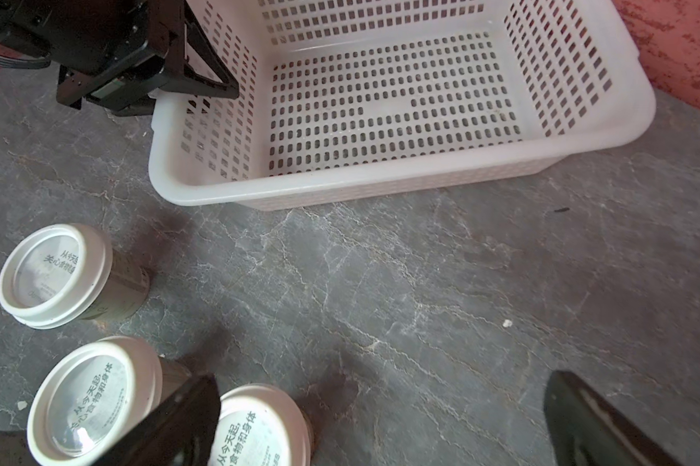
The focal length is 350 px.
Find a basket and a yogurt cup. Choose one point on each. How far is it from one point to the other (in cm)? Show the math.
Basket: pixel (425, 46), depth ≈ 40.2 cm
Yogurt cup: pixel (67, 278), depth ≈ 25.8 cm
Difference in the image plane ≈ 35.7 cm
Depth difference = 40.2 − 25.8 = 14.4 cm
Straight-line distance = √(difference in the image plane² + depth difference²) = √(35.7² + 14.4²) = 38.5 cm
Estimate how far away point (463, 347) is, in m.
0.271
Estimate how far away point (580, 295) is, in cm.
28.1
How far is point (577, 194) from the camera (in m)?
0.317
